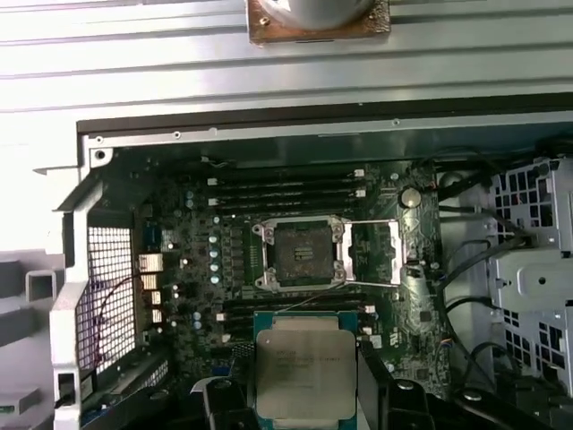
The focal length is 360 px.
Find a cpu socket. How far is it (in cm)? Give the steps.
Pixel: (305, 248)
Endpoints: (262, 256), (348, 251)
Size in pixels = √((348 - 262)² + (256 - 251)²) = 86 px
True size ≈ 8.7 cm
Distance from the camera = focal length · true size / size in pixels = 360 · 8.7 / 86 = 36.4 cm
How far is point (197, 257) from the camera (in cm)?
36.8
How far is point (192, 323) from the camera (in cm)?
36.5
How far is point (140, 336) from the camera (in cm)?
33.7
